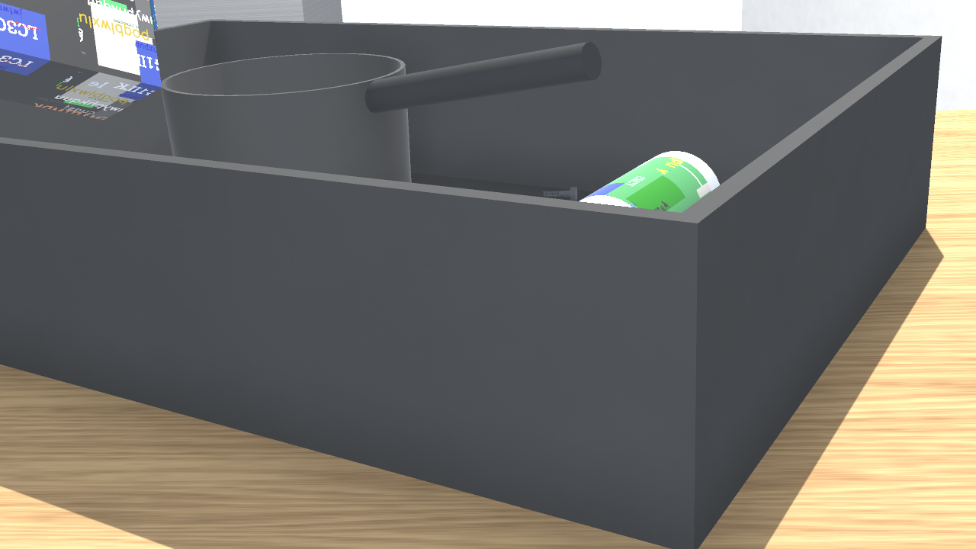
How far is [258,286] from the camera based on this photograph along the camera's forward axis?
17.77 inches

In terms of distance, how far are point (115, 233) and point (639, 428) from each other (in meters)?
0.25

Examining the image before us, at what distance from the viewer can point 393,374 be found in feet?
1.40

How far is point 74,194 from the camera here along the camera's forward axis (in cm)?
49.5

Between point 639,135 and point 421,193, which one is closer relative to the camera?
point 421,193

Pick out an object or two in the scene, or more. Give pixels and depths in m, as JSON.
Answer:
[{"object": "pot", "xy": [342, 113], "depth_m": 0.715}]

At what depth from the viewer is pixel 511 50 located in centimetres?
80.4

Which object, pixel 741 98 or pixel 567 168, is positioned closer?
pixel 741 98

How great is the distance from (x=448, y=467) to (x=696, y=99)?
0.40 metres

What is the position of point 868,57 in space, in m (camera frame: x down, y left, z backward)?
(-0.133, -0.234, -0.676)

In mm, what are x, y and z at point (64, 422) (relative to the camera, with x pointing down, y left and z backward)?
(68, 193, -503)

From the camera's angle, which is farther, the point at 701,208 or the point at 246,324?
the point at 246,324

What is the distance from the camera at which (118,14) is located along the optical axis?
0.73m

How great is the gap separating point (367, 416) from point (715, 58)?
1.311ft

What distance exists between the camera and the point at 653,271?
35.4 cm

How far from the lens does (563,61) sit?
0.63 m

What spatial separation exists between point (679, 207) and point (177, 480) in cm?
31.4

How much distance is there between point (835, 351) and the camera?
1.726ft
